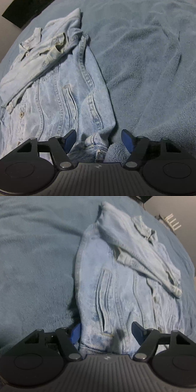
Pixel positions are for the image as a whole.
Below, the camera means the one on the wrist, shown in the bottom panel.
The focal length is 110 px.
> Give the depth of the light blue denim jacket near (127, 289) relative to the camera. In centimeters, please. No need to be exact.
Estimated at 24 centimeters.
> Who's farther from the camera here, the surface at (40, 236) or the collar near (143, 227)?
I think the collar near (143, 227).
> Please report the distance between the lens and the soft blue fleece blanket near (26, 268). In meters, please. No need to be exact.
That's 0.15 meters.
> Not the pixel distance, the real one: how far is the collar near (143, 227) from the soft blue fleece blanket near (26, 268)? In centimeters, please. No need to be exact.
I'd say 54 centimeters.
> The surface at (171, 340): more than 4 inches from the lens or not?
no
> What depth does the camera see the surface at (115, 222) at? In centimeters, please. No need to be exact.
Maybe 31 centimeters.
